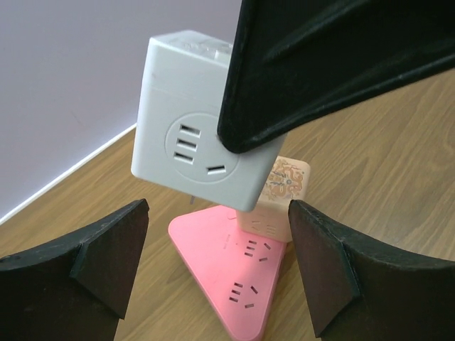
Prompt: Which would a vertical shutter slit moving right-to-left across the frame expose last, the beige cube @ (x=286, y=184) or the adapter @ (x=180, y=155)?
A) the beige cube
B) the adapter
Response: B

Prompt: Drawing a vertical line through the adapter, how many of the beige cube @ (x=286, y=184) and the adapter lie strictly to its left in the picture: none or one?
A) none
B) one
Response: A

Prompt: Suppose the beige cube @ (x=286, y=184) were placed in the adapter's spot. Would it appear smaller in the camera image than it does now?
A) no
B) yes
Response: A

Prompt: If the camera faces along -z, as in OpenGL, which would have the smaller z coordinate, the beige cube @ (x=286, y=184) or the adapter?
A) the adapter
B) the beige cube
Response: B

